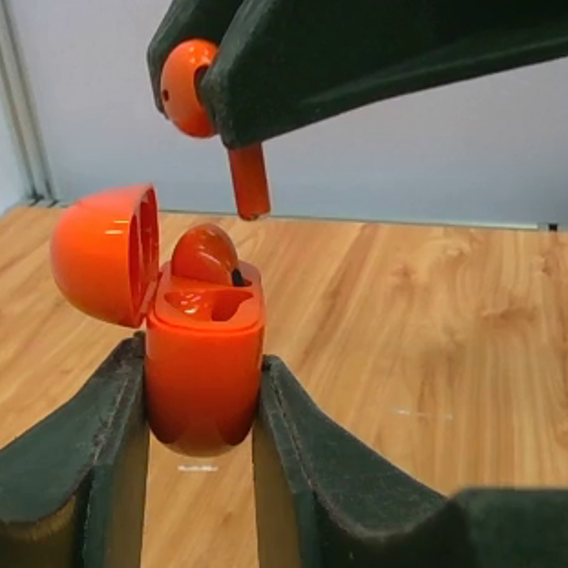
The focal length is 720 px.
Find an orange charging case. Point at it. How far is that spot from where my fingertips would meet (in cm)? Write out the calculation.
Where the fingertips would meet: at (201, 362), depth ≈ 14.9 cm
Orange charging case: at (199, 304), depth ≈ 12.1 cm
Forward = object depth - fingertip depth = 12.1 - 14.9 = -2.8 cm
Right of the fingertips ≈ 0.0 cm
Down from the fingertips ≈ -1.3 cm
Straight-line distance = sqrt(forward^2 + right^2 + down^2) = sqrt((-2.8)^2 + 0.0^2 + (-1.3)^2) = 3.1 cm
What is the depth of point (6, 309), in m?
0.687
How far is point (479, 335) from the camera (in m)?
0.553
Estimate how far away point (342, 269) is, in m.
0.669
